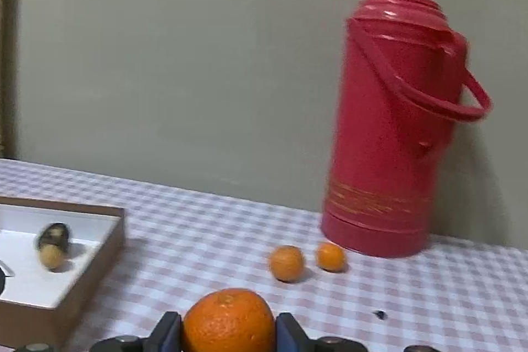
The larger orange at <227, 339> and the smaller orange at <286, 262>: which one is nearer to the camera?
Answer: larger orange
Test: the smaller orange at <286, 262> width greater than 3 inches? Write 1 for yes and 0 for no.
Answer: 0
